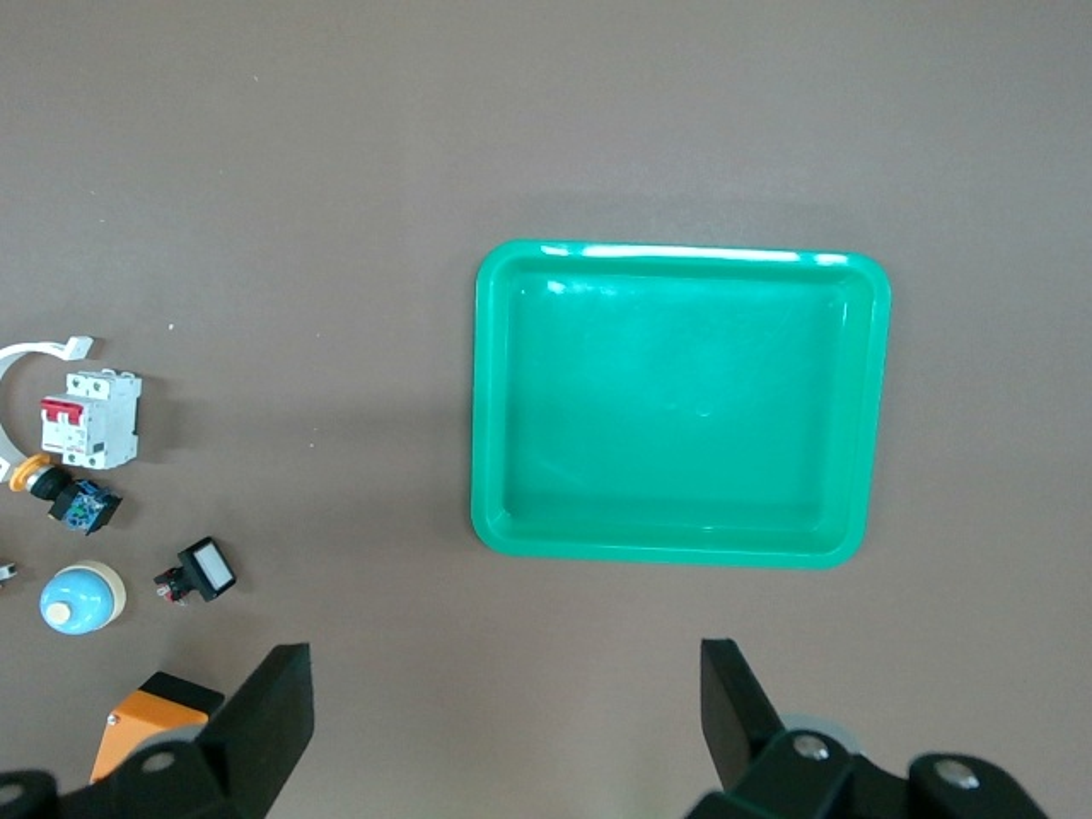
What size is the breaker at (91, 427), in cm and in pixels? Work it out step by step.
Physical span ≈ 8.0 cm
Opposite edges: (91, 372), (91, 468)
Apparent span = 468 − 372 = 96 px
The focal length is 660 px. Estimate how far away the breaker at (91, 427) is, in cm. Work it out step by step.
Depth = focal length × physical span ÷ apparent span = 660 × 8.0 ÷ 96 = 55.0 cm
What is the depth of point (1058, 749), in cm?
60.5
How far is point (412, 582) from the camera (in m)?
0.601
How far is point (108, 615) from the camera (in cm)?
59.4
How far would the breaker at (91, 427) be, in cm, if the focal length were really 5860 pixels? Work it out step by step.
Depth = focal length × physical span ÷ apparent span = 5860 × 8.0 ÷ 96 = 488.3 cm
